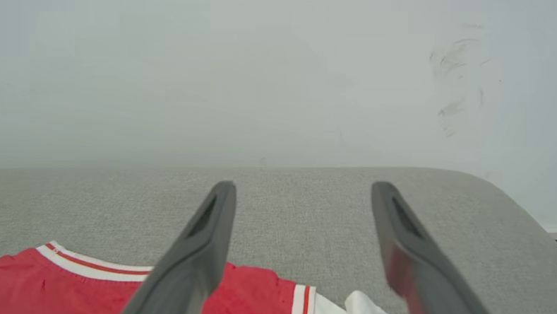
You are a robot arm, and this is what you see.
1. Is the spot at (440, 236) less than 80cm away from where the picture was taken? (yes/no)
yes
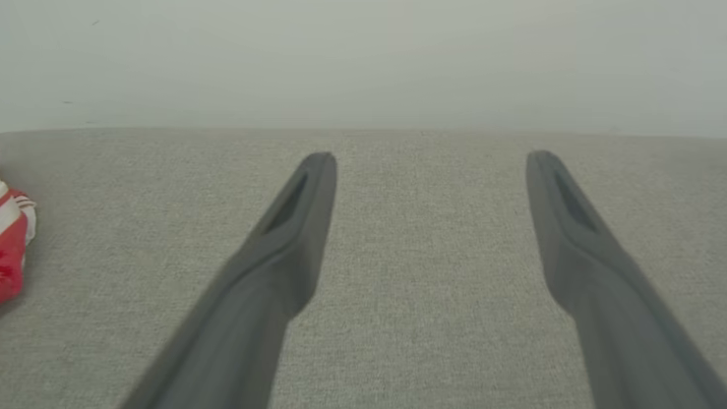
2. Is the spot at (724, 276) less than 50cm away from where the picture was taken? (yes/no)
yes
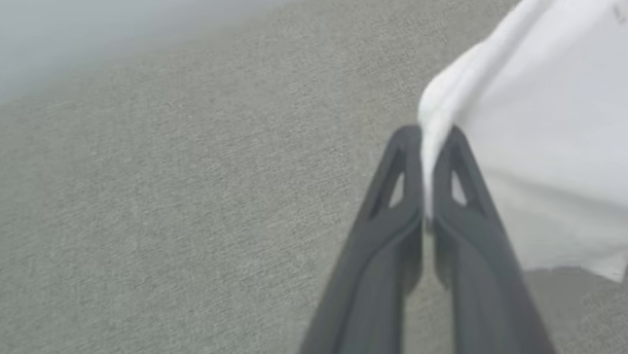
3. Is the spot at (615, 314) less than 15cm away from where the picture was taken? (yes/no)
no
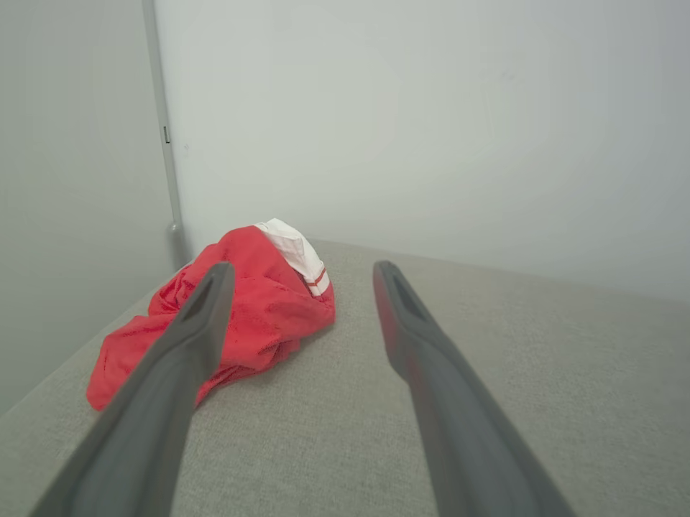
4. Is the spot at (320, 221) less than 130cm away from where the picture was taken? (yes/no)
yes
